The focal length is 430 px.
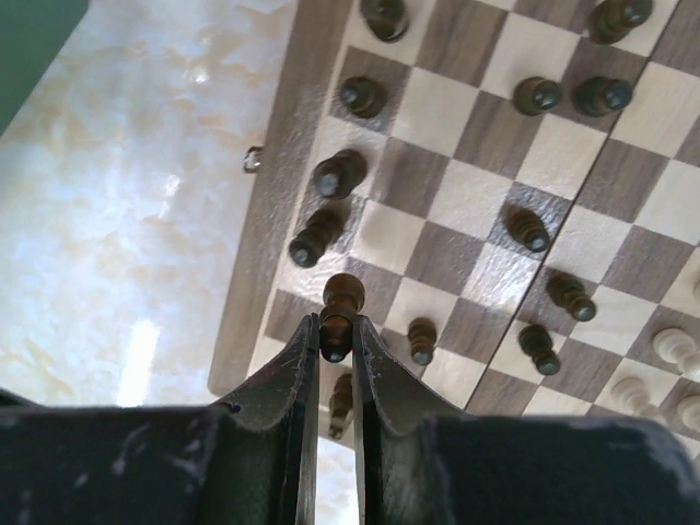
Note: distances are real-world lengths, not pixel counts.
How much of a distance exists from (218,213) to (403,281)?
0.114 meters

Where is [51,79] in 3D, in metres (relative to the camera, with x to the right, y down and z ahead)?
(-0.165, -0.104, 0.235)

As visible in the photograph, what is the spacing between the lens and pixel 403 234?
20.9cm

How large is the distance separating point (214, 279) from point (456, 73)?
0.176m

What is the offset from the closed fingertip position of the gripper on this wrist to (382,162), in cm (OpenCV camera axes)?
(1.9, -6.8, 5.0)

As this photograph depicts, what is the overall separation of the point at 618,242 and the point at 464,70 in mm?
105

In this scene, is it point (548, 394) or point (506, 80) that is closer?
point (506, 80)

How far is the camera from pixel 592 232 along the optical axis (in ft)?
0.639

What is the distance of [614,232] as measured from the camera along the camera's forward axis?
0.193 m

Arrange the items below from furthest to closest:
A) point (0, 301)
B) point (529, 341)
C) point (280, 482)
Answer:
point (0, 301)
point (529, 341)
point (280, 482)

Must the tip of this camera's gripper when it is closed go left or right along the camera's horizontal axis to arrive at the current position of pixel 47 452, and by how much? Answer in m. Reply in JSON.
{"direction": "left", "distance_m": 0.019}

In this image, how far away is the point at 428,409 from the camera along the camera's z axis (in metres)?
0.074

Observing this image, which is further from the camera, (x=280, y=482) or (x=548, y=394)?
(x=548, y=394)

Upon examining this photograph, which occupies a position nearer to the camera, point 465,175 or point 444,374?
point 465,175

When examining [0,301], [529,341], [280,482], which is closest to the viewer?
[280,482]

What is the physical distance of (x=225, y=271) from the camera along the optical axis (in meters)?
0.259

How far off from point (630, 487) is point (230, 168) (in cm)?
23.5

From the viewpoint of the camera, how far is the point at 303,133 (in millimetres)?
201

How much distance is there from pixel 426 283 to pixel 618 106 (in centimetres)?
10.8

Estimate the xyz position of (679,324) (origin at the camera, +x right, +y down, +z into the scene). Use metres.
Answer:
(0.158, 0.028, 0.203)

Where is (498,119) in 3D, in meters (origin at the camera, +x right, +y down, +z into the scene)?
(0.065, -0.064, 0.185)

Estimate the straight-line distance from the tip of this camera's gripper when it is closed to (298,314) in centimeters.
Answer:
8.7

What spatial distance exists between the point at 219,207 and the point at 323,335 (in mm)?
138

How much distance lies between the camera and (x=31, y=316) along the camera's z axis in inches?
11.54

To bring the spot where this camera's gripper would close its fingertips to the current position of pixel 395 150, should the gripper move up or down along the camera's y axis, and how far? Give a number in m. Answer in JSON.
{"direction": "up", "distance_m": 0.073}

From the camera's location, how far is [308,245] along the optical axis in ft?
0.560

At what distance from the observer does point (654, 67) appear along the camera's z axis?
17.0cm
